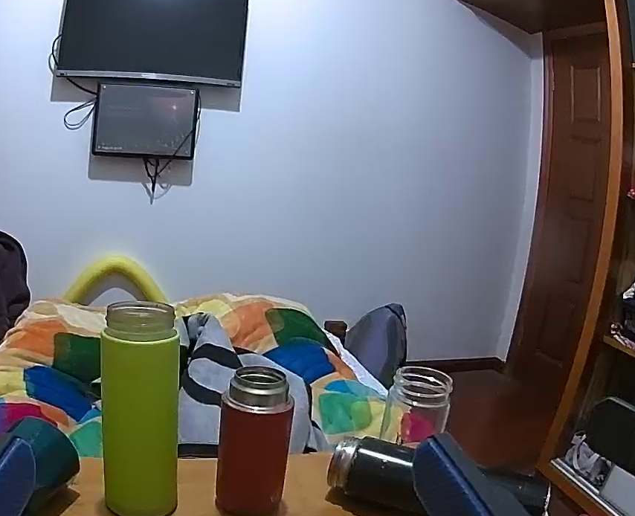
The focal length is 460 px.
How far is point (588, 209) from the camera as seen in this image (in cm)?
211.7

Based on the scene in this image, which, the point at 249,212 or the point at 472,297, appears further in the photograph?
the point at 472,297

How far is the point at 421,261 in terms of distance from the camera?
7.694 feet

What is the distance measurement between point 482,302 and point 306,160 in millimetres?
1345

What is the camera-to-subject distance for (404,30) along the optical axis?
2086 mm

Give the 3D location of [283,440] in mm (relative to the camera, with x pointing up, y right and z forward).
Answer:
(-151, -25, 360)

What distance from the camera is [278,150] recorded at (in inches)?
76.84

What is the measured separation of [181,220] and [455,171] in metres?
1.42

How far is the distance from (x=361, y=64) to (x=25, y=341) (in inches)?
72.57

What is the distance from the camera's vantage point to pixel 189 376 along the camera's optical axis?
0.66m

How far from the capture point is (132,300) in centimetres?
180.1

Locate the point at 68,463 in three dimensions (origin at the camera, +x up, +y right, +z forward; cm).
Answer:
(-17.3, -20.5, 31.5)

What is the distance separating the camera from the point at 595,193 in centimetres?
207.4

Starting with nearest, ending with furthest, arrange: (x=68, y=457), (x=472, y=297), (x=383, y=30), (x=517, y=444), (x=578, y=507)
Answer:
1. (x=68, y=457)
2. (x=578, y=507)
3. (x=517, y=444)
4. (x=383, y=30)
5. (x=472, y=297)

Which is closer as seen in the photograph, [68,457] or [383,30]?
[68,457]

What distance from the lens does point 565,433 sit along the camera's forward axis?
147.2 centimetres

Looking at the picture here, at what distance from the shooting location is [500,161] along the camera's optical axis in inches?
96.49

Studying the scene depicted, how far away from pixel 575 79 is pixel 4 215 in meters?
2.95

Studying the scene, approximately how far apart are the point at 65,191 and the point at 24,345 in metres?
1.08

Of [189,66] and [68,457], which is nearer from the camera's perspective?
[68,457]

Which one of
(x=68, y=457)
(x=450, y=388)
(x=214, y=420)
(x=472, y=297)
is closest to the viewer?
(x=68, y=457)

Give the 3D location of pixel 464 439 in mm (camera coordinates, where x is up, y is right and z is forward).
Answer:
(-764, 674, 1825)

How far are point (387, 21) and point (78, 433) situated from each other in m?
2.18
